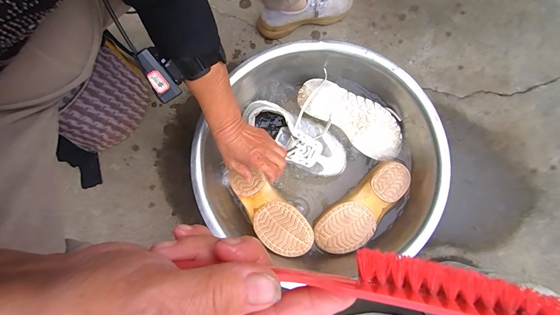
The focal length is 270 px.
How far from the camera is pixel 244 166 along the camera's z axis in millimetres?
458

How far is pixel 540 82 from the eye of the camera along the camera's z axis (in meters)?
0.654

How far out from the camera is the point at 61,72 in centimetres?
32.1

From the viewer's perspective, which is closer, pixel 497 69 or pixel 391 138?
pixel 391 138

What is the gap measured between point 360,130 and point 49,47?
1.655ft

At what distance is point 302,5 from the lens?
0.633 meters

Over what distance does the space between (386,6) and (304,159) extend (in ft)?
1.615

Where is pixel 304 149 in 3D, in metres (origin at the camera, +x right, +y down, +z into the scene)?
(0.052, -0.017, 0.561)

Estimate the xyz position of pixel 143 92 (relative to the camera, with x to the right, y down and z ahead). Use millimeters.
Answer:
(-340, -162, 670)

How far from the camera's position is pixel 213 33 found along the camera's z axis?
36.0cm

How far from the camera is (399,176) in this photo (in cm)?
53.1

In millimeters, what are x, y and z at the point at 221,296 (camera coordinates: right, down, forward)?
(-23, 56, 107)

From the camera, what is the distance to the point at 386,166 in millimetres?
532

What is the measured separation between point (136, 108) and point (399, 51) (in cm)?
67.0

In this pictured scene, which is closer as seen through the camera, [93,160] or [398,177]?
[398,177]

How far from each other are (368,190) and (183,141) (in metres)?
0.444

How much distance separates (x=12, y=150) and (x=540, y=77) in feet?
3.315

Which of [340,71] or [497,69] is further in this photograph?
[497,69]

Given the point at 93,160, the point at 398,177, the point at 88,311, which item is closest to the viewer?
the point at 88,311

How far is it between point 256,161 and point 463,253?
51.3 centimetres

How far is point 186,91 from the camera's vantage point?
0.683 metres

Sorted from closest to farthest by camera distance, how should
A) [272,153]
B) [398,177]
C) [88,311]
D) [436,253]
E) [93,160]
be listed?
[88,311] → [272,153] → [398,177] → [436,253] → [93,160]

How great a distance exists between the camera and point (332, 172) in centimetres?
57.1
